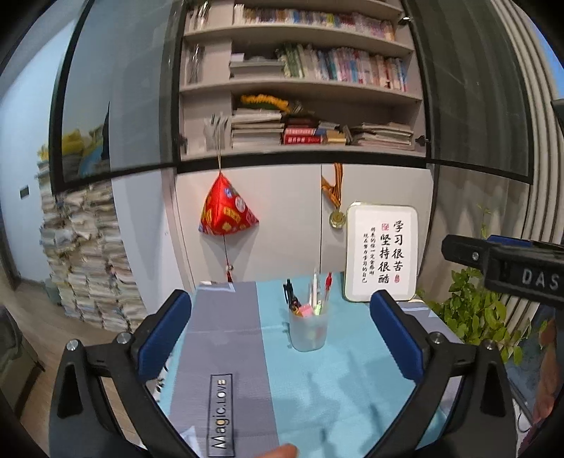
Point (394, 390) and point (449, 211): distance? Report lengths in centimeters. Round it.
86 cm
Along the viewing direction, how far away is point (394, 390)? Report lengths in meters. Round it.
0.24 m
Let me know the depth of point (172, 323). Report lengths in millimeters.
85 mm
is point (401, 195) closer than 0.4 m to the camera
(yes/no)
no
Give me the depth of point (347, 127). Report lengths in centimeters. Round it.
87 cm
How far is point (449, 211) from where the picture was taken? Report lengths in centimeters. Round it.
77 cm
